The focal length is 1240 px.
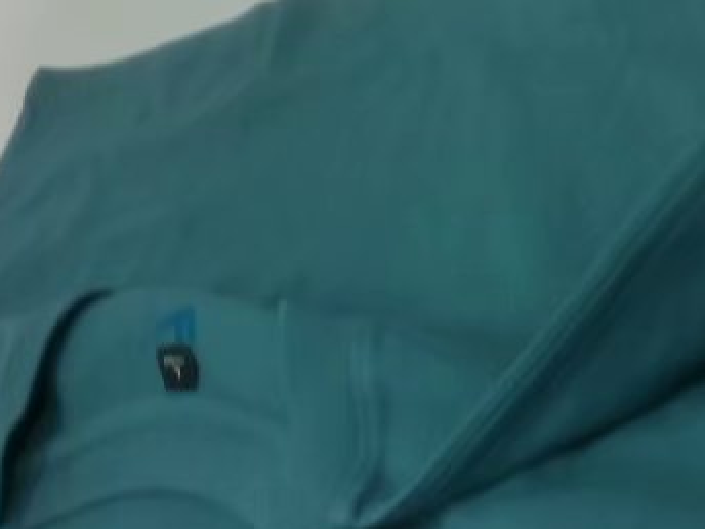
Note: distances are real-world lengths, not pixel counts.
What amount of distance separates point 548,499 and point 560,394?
0.026 metres

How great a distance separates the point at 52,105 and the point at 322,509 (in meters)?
0.402

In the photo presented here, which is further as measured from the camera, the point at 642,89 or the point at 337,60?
the point at 337,60

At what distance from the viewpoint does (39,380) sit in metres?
0.458

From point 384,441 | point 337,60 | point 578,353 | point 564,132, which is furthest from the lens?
point 337,60

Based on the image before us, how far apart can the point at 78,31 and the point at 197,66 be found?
166 mm

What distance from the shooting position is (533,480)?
30.9cm

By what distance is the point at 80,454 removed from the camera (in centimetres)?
43.7

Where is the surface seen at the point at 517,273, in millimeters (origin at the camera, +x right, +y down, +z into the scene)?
(49, 3, 369)

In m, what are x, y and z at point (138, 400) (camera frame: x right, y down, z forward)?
(-0.073, 0.046, 0.435)

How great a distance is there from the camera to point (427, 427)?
343mm

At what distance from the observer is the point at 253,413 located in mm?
396

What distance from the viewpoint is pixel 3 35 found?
2.692 feet

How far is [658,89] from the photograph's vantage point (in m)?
0.390

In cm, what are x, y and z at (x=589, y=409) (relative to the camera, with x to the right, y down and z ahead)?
(5.9, 3.6, 30.6)

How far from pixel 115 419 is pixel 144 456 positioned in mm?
26

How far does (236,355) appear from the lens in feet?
1.351

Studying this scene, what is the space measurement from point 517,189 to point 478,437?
11.0 centimetres

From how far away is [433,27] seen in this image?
500 millimetres

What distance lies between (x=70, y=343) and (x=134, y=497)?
0.245 ft

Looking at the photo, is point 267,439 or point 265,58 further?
point 265,58

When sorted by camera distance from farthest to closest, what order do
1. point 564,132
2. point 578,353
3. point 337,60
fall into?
point 337,60 > point 564,132 > point 578,353

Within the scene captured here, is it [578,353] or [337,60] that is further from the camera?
[337,60]
